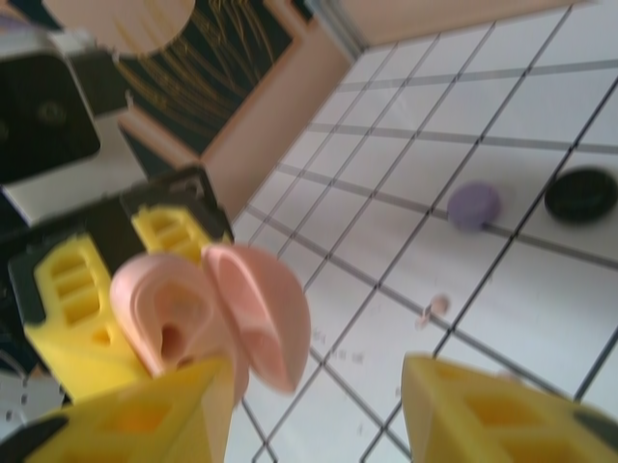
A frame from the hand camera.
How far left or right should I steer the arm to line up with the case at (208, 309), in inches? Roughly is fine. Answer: Taken left-right from the claw, the case at (208, 309) is located 1 inch to the left.
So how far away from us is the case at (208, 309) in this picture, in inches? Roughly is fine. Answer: Judging by eye, the case at (208, 309) is 4 inches from the camera.
